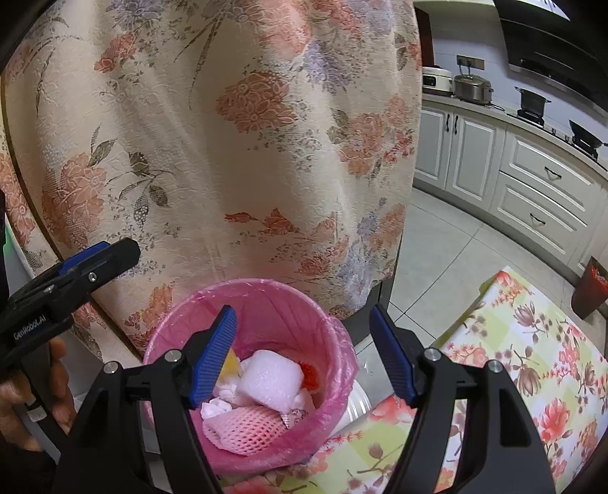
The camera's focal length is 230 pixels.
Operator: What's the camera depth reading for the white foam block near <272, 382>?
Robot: ~0.255 m.
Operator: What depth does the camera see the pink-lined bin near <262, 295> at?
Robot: ~0.300 m.
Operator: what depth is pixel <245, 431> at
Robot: ~0.213 m.
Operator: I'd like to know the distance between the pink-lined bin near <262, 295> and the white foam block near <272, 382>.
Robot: ~0.115 m.
